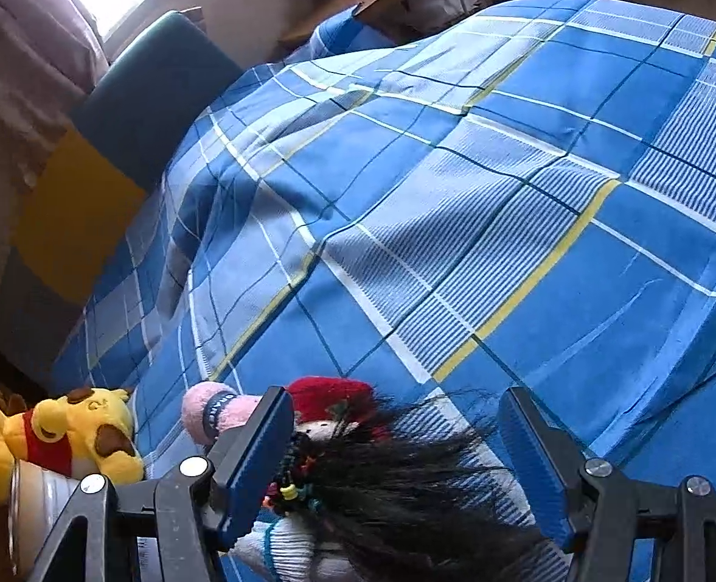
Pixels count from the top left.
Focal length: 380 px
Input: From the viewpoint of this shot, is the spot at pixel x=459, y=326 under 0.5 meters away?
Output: Yes.
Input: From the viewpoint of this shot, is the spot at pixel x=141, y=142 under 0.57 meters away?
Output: No.
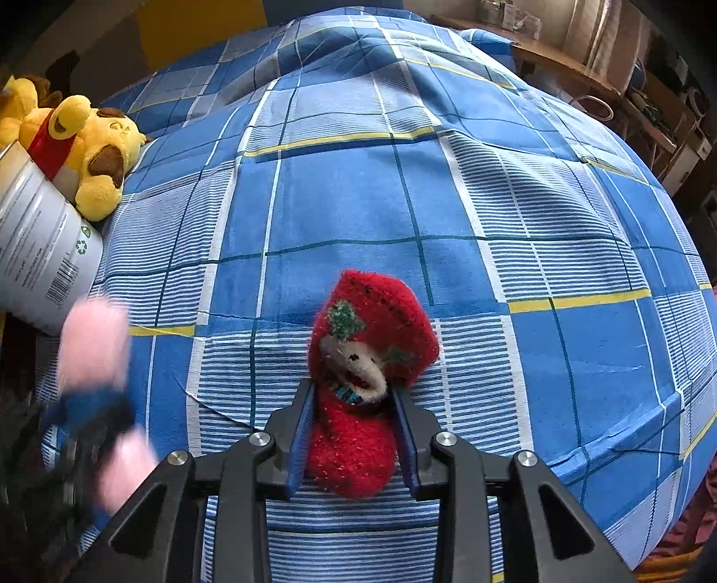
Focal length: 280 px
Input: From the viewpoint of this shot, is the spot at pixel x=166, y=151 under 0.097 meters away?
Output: No.
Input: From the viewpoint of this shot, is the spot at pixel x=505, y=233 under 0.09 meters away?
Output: No.
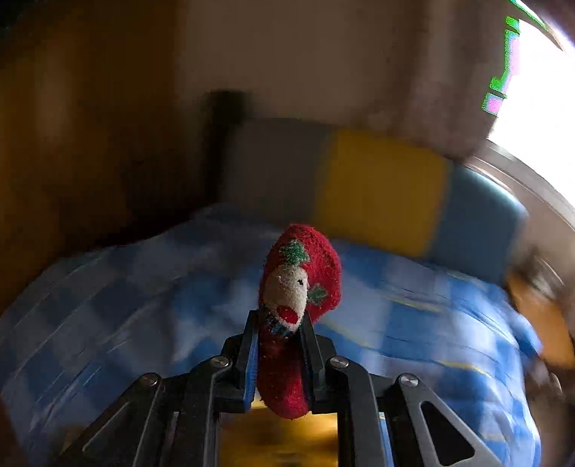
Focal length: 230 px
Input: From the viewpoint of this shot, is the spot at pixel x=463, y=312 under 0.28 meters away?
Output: No.
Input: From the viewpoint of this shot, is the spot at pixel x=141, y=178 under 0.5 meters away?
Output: No.
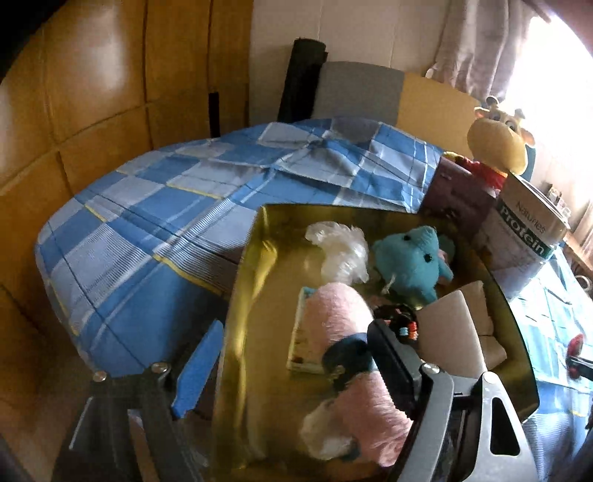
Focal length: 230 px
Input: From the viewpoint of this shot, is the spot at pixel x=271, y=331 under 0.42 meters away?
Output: Yes.
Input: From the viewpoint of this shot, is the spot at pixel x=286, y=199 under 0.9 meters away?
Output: Yes.
